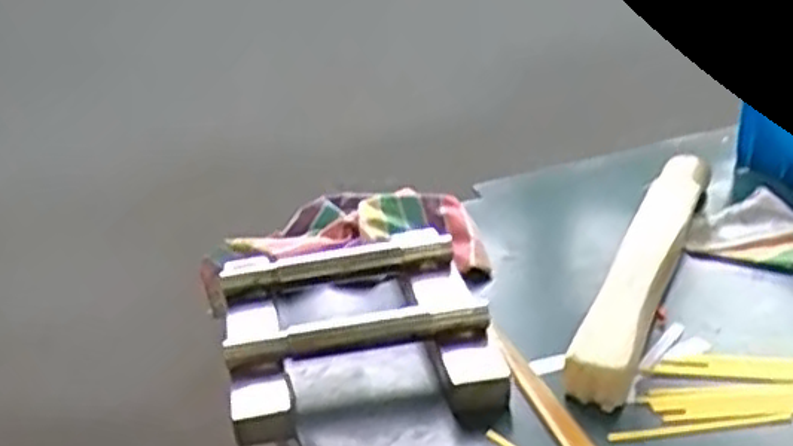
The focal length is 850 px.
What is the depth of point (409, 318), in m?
0.593
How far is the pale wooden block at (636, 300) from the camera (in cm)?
65.6
